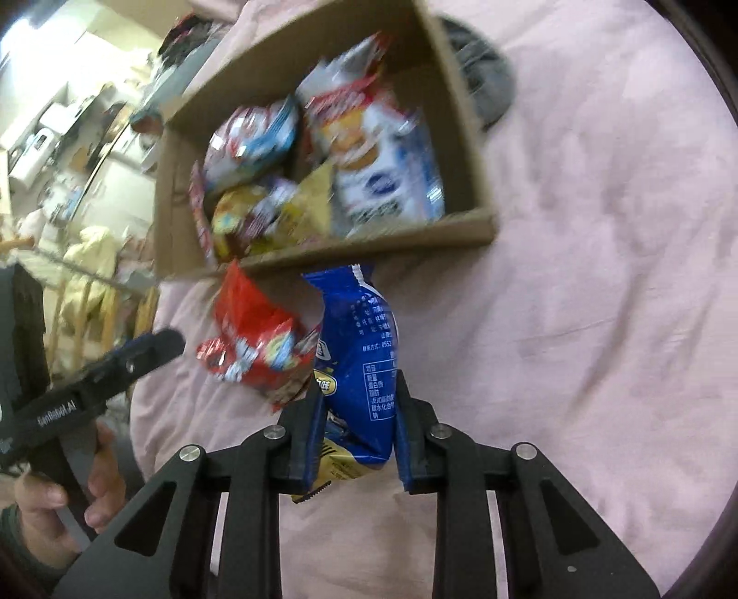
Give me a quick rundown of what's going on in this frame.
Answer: A black two-jaw gripper is holding a blue snack packet over a surface covered in wrinkled pale pink cloth. A red packet lies next to it, and an open cardboard box with more colourful packets sits just beyond. A hand holding a black device shows at the left, with a cluttered room in the background.
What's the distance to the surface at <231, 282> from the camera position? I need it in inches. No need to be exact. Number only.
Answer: 6
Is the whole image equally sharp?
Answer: No, the gripper and the packet it holds are fairly clear, but the box contents and background are softer.
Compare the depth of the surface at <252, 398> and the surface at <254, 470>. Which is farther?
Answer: surface at <252, 398>
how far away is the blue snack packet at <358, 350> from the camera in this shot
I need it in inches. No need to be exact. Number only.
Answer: 4
